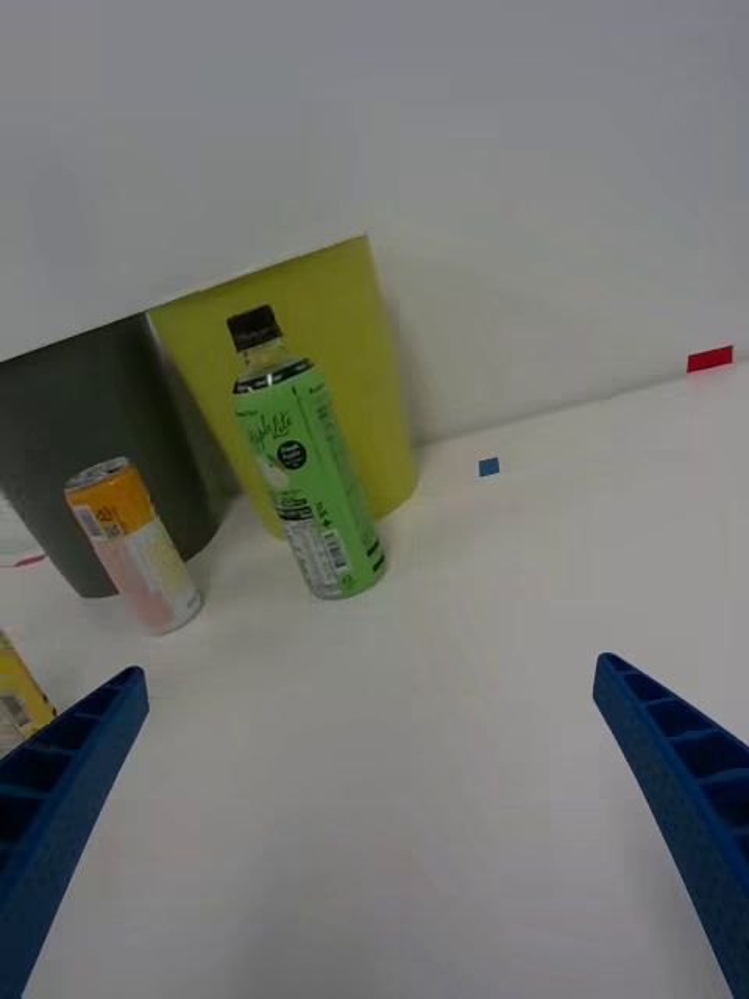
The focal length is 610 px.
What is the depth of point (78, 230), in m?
0.602
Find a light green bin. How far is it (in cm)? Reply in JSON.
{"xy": [347, 320], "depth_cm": 48.0}
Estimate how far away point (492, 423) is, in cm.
67.5
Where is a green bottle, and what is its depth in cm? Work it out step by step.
Pixel: (305, 469)
Edges: (251, 313), (348, 595)
Span in pixels = √((348 - 251)² + (595 - 313)²) = 298 px
Real span ≈ 20.3 cm
Depth = focal length × real span / span in pixels = 610 × 20.3 / 298 = 41.6 cm
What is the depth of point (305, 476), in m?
0.405
